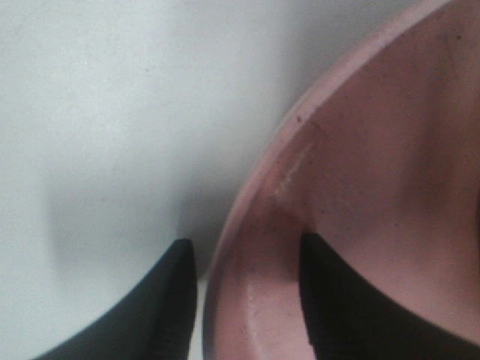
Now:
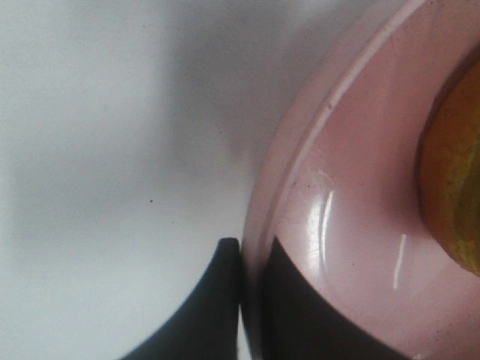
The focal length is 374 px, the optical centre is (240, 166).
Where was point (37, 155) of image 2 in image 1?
[32, 241]
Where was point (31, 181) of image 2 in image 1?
[31, 269]
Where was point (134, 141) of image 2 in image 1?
[138, 219]
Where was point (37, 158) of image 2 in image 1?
[33, 244]
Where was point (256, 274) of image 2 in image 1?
on the gripper
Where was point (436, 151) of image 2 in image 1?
out of view
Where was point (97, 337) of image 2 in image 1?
out of view
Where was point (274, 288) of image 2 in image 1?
on the gripper
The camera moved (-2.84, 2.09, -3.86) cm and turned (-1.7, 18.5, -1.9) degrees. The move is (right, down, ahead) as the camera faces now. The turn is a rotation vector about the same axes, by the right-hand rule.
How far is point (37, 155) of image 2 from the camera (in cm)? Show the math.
Match in image 1: (32, 241)
Lens distortion: small
With the camera's turn undone = (32, 241) rotated by (1.7, -18.5, 1.9) degrees = (-170, 238)
Parallax in x = -170 - 37 = -207 px
Pixels from centre = -170 - 240 = -410 px
Depth = (focal length · move right - pixels from centre · move ahead) / parallax = (374 · (-2.84) - (-410) · (-3.86)) / (-207) = (-1062.16 - 1582.6) / (-207) = -2644.76 / (-207) = 12.8 cm
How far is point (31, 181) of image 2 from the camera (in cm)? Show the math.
Match in image 1: (31, 269)
Lens distortion: small
With the camera's turn undone = (31, 269) rotated by (1.7, -18.5, 1.9) degrees = (-172, 274)
Parallax in x = -172 - 31 = -203 px
Pixels from centre = -172 - 240 = -412 px
Depth = (focal length · move right - pixels from centre · move ahead) / parallax = (374 · (-2.84) - (-412) · (-3.86)) / (-203) = (-1062.16 - 1590.32) / (-203) = -2652.48 / (-203) = 13.1 cm
